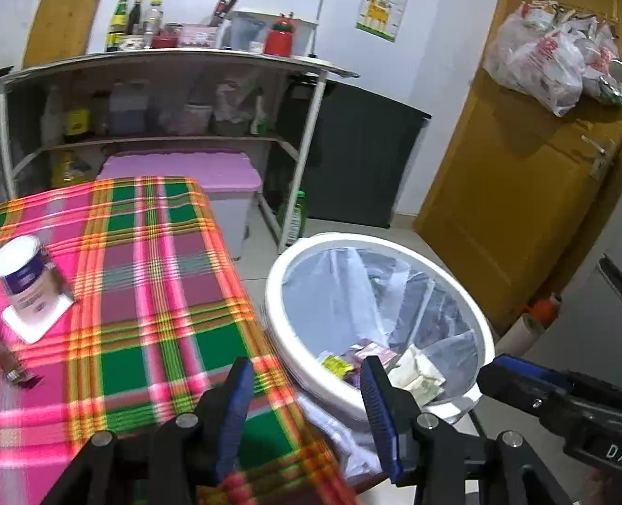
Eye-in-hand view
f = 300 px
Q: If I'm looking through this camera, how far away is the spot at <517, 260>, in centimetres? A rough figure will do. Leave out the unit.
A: 104
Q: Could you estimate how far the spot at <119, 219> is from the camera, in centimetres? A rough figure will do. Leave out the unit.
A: 29
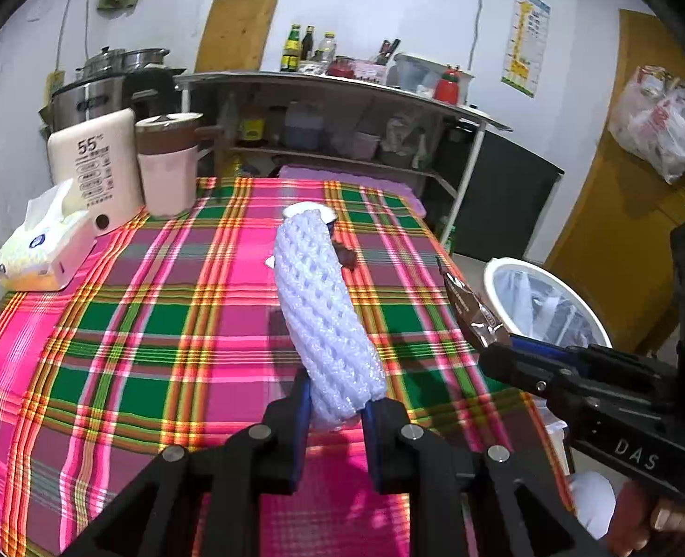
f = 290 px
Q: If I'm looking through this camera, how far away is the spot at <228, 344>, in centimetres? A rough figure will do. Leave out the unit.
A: 20
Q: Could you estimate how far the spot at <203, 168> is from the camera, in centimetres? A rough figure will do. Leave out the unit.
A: 104
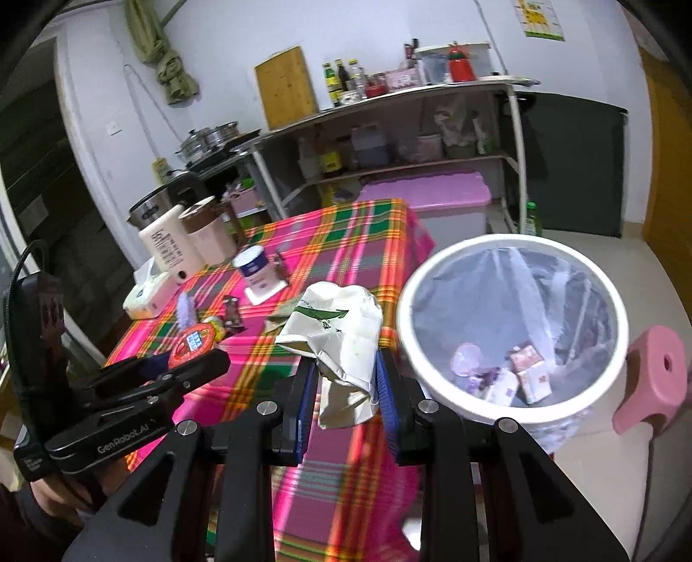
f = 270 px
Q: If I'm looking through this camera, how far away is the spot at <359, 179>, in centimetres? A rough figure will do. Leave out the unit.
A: 128
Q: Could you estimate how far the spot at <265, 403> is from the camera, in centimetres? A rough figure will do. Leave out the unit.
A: 8
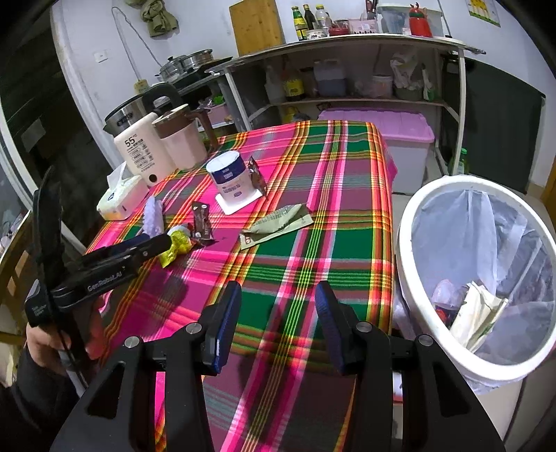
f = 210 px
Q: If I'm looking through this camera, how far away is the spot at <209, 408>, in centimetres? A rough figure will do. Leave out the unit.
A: 12
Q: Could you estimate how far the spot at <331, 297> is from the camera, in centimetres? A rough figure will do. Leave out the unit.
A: 10
